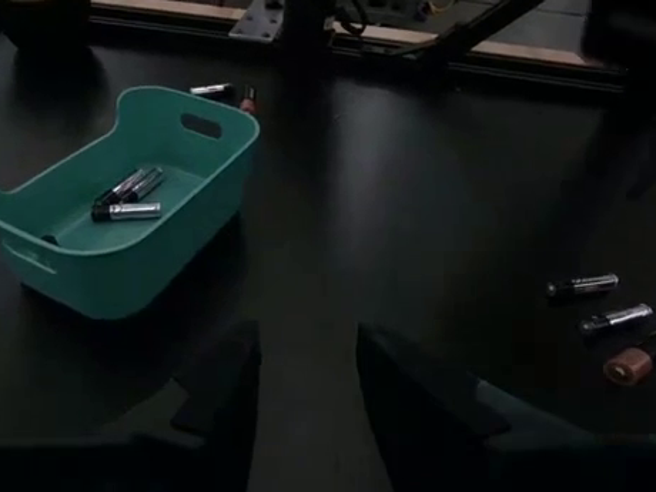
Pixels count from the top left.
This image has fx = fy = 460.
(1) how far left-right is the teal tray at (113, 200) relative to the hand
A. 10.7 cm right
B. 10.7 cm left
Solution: B
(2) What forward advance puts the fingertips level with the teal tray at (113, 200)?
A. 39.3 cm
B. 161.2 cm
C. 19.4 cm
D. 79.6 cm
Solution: C
